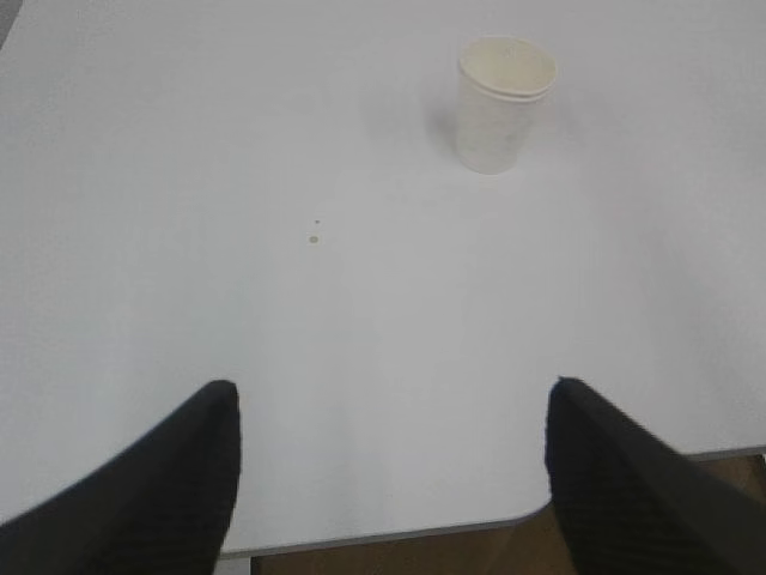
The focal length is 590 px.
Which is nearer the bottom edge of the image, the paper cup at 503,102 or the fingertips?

The fingertips are nearer the bottom of the image than the paper cup at 503,102.

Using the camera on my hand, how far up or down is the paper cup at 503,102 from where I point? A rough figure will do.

Target offset 3 centimetres up.

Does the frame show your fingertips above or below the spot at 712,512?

The fingertips appear above the spot at 712,512 in the frame.

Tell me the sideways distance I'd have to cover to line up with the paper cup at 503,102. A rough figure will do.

Around 8 centimetres to the right.

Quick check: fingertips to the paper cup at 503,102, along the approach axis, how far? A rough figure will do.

34 centimetres forward.

